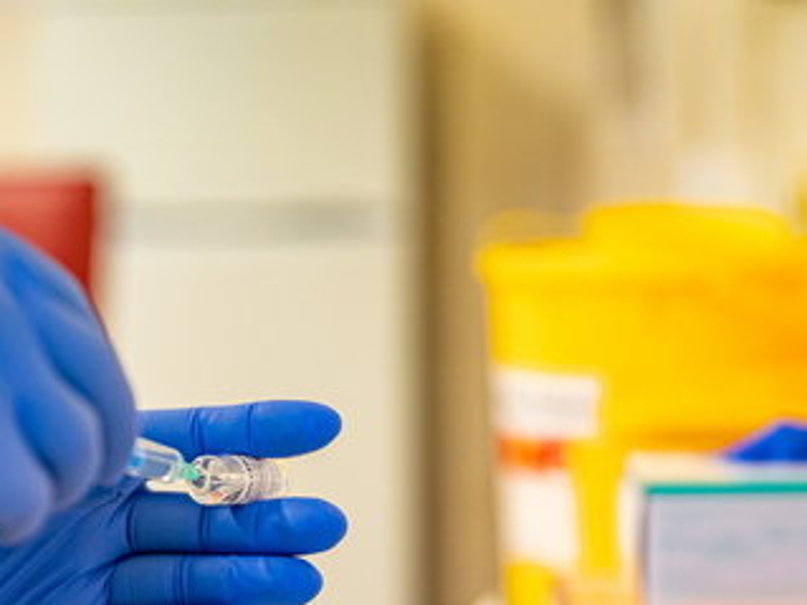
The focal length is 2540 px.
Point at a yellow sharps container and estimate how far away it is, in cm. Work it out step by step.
Position in the image: (646, 360)
Edge pixels: (504, 588), (782, 224)
Size in pixels = √((782 − 504)² + (588 − 224)²) = 458 px
Real size ≈ 22.0 cm
Distance from the camera = focal length × real size / size in pixels = 2540 × 22.0 / 458 = 122.0 cm
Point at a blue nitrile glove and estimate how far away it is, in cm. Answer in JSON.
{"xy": [67, 570], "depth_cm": 88.2}
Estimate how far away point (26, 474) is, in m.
0.760
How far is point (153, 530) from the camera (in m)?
0.893
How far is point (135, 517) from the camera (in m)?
0.897
